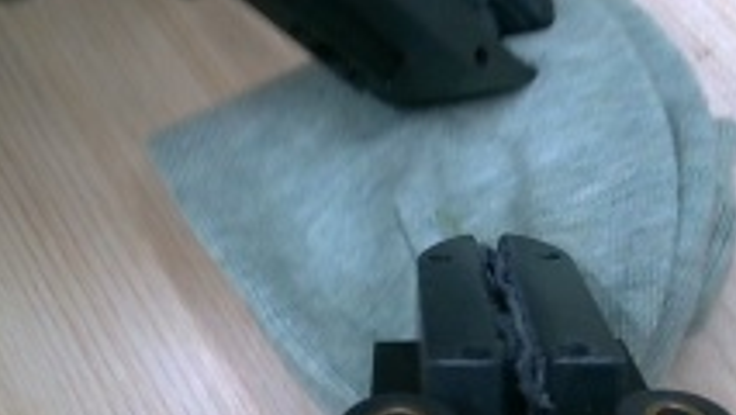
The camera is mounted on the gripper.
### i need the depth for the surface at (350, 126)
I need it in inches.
4.3 in.

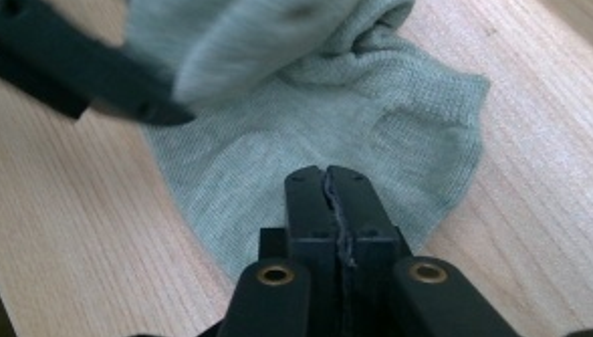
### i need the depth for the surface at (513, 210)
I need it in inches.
4.3 in.

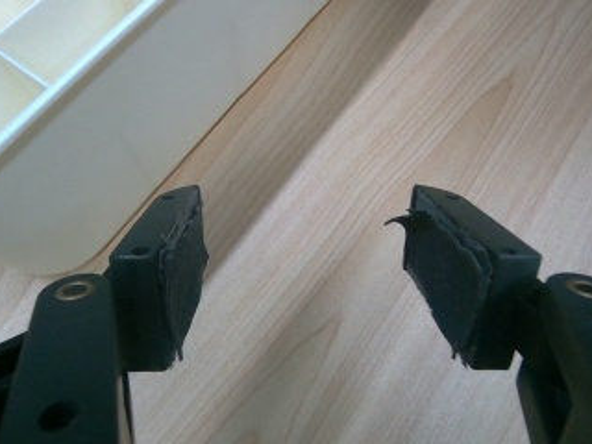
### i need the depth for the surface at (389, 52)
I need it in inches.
7.9 in.

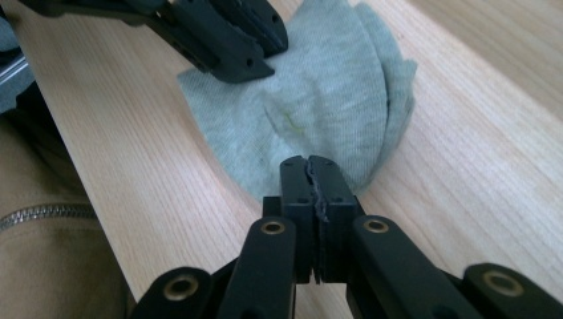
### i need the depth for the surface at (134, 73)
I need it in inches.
5.9 in.

